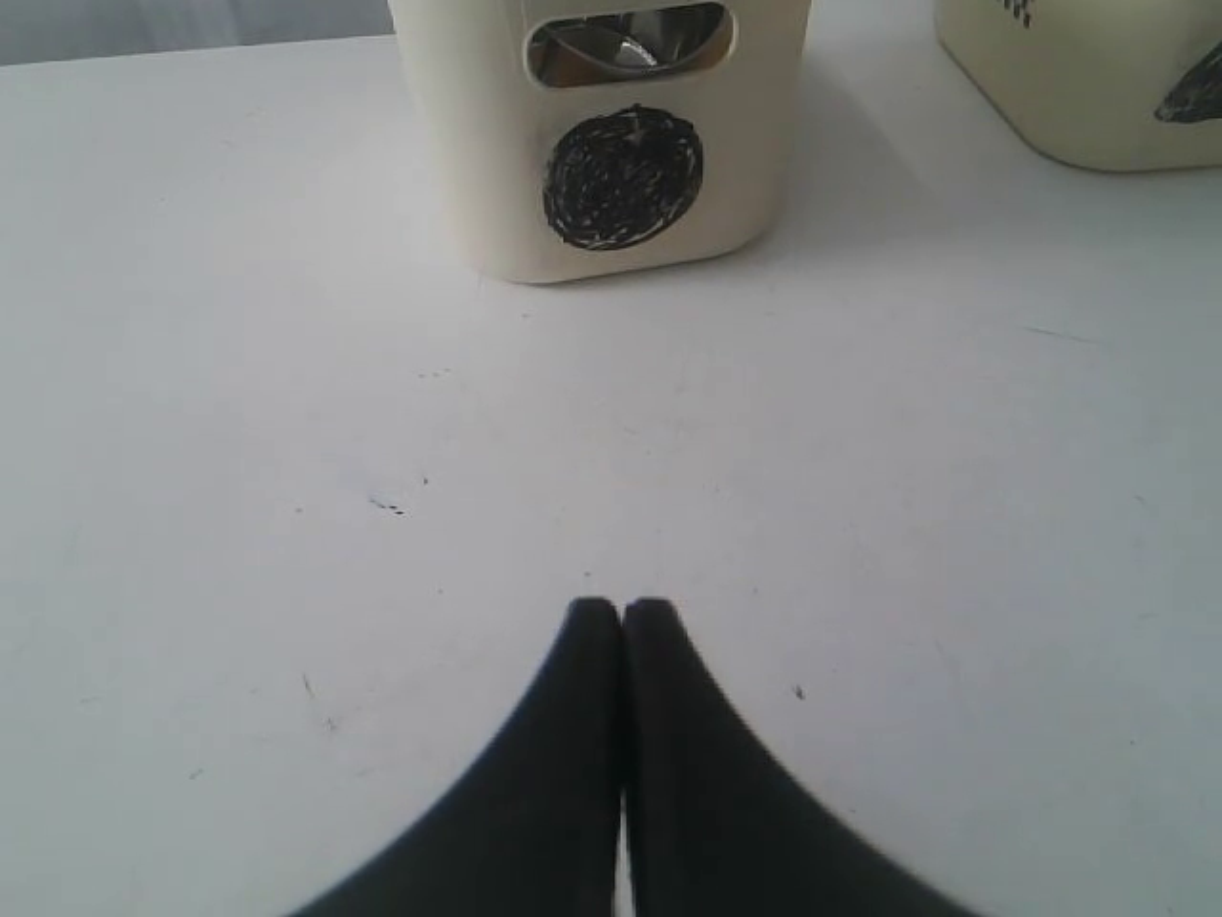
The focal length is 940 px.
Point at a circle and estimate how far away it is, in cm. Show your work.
Pixel: (623, 178)
Edges: (544, 203), (703, 155)
Apparent span = sqrt((703 - 544)**2 + (203 - 155)**2) = 166 px
Real span ~ 6.7 cm
Depth = focal length * real span / apparent span = 940 * 6.7 / 166 = 37.9 cm
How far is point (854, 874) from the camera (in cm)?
6.3
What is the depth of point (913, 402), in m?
0.352
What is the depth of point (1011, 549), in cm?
29.8
